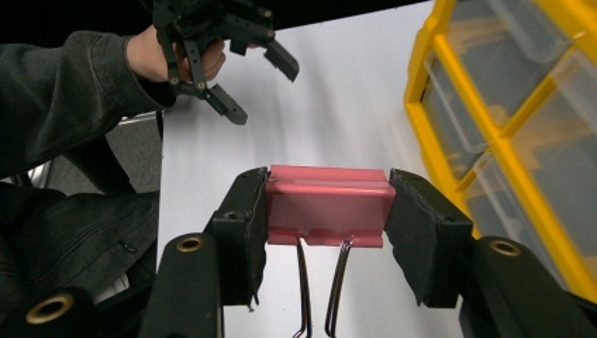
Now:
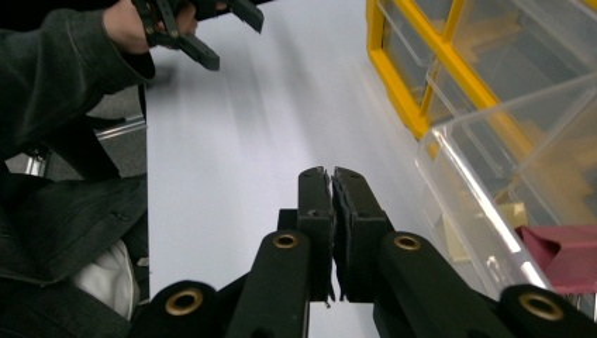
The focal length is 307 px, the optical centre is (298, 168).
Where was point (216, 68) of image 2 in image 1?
[242, 123]
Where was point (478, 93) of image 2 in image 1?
[535, 211]
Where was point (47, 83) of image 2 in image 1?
[63, 107]
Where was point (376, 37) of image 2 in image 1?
[416, 91]
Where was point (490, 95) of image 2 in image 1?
[550, 216]
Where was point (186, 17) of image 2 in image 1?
[214, 55]
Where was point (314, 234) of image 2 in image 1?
on the gripper
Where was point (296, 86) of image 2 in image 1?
[323, 129]
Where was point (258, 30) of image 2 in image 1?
[291, 79]
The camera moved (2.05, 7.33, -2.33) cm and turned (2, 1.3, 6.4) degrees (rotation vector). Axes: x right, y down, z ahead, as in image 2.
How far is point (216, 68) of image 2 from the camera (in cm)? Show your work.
In image 1: (242, 123)
Lens distortion: small
Corrected for the turn = (242, 123) rotated by (-2, -1.3, -6.4) degrees = (231, 141)
Disparity in y = 141 − 68 = 73 px
Pixels from centre = 141 − 168 = -27 px
Depth = (focal length × move down − pixels from centre × move ahead) / disparity = (307 × 7.33 − (-27) × (-2.33)) / 73 = (2250.31 − 62.91) / 73 = 2187.4 / 73 = 30.0 cm
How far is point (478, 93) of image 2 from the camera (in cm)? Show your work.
In image 1: (535, 211)
Lens distortion: small
Corrected for the turn = (535, 211) rotated by (-2, -1.3, -6.4) degrees = (529, 195)
Disparity in y = 195 − 93 = 102 px
Pixels from centre = 195 − 168 = 27 px
Depth = (focal length × move down − pixels from centre × move ahead) / disparity = (307 × 7.33 − 27 × (-2.33)) / 102 = (2250.31 − (-62.91)) / 102 = 2313.22 / 102 = 22.7 cm
